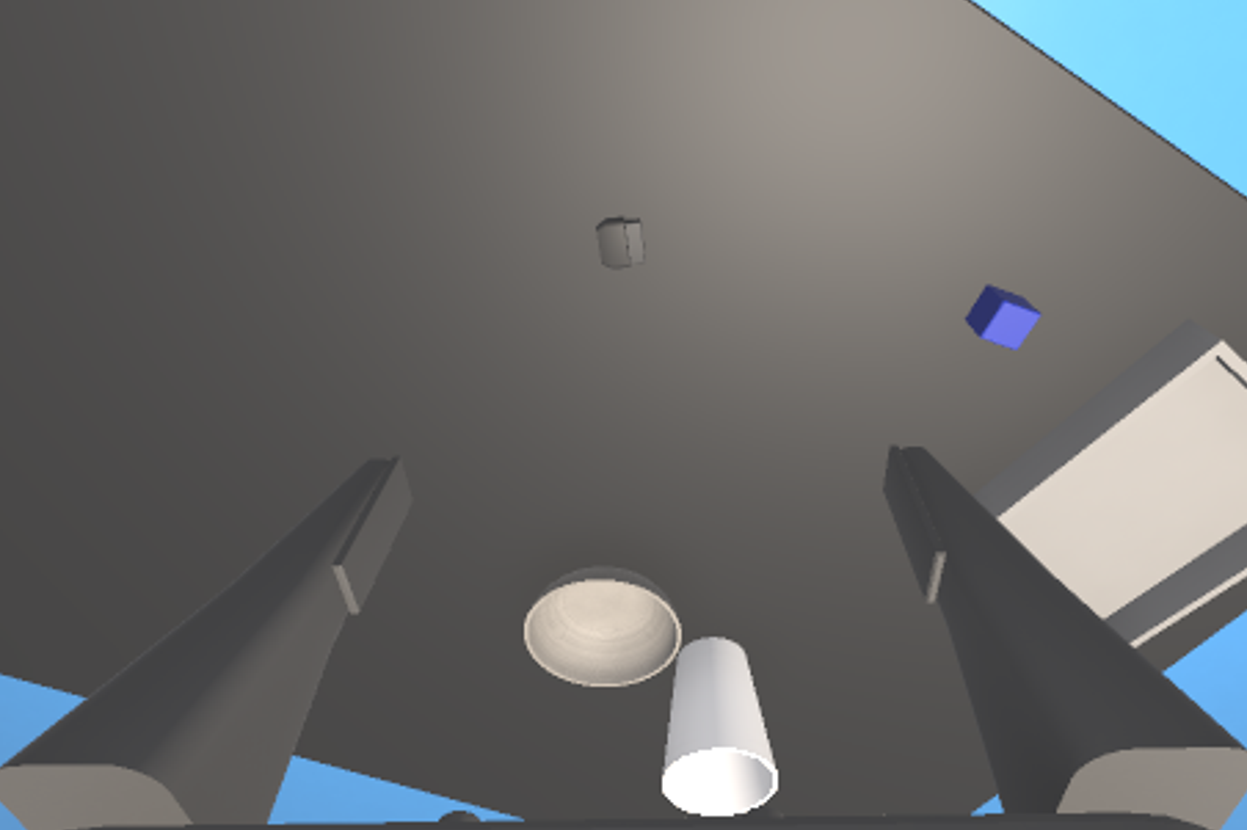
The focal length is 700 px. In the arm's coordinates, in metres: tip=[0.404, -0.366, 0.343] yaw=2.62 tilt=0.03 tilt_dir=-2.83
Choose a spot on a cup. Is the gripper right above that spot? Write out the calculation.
Cup: at (715, 723)
Going straight down, the gripper lands at: (657, 159)
Error right in the picture ≈ 0.026 m
Error up in the picture ≈ -0.397 m
Picture right, in the arm's axes = (cos(yaw), sin(yaw)) = (cos(2.62), sin(2.62)) = (-0.867, 0.498)
Picture up, in the arm's axes = (-sin(yaw), cos(yaw)) = (-0.498, -0.867)
Move = error right · picture right + error up · picture up = 0.026 · (-0.867, 0.498) + (-0.397) · (-0.498, -0.867) = (0.175, 0.357) m
Goal = tip + move = (0.404, -0.366) + (0.175, 0.357) = (0.579, -0.009) m
Length of the move = √(0.175² + 0.357²) = 0.398 m
Lined up (within 0.02 m)? 0.398 ≥ 0.02, so no
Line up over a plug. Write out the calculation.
Plug: at (622, 241)
Going straight down, the gripper lands at: (657, 159)
Error right in the picture ≈ -0.023 m
Error up in the picture ≈ -0.044 m
Picture right, in the arm's axes = (cos(yaw), sin(yaw)) = (cos(2.62), sin(2.62)) = (-0.867, 0.498)
Picture up, in the arm's axes = (-sin(yaw), cos(yaw)) = (-0.498, -0.867)
Move = error right · picture right + error up · picture up = -0.023 · (-0.867, 0.498) + (-0.044) · (-0.498, -0.867) = (0.042, 0.027) m
Goal = tip + move = (0.404, -0.366) + (0.042, 0.027) = (0.446, -0.339) m
Length of the move = √(0.042² + 0.027²) = 0.050 m
Lined up before the move (within 0.02 m)? 0.050 ≥ 0.02, so no
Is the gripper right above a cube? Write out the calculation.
Cube: at (1002, 318)
Going straight down, the gripper lands at: (657, 159)
Error right in the picture ≈ 0.206 m
Error up in the picture ≈ -0.097 m
Picture right, in the arm's axes = (cos(yaw), sin(yaw)) = (cos(2.62), sin(2.62)) = (-0.867, 0.498)
Picture up, in the arm's axes = (-sin(yaw), cos(yaw)) = (-0.498, -0.867)
Move = error right · picture right + error up · picture up = 0.206 · (-0.867, 0.498) + (-0.097) · (-0.498, -0.867) = (-0.130, 0.187) m
Goal = tip + move = (0.404, -0.366) + (-0.130, 0.187) = (0.274, -0.179) m
Length of the move = √((-0.130)² + 0.187²) = 0.228 m
Lined up (within 0.02 m)? 0.228 ≥ 0.02, so no
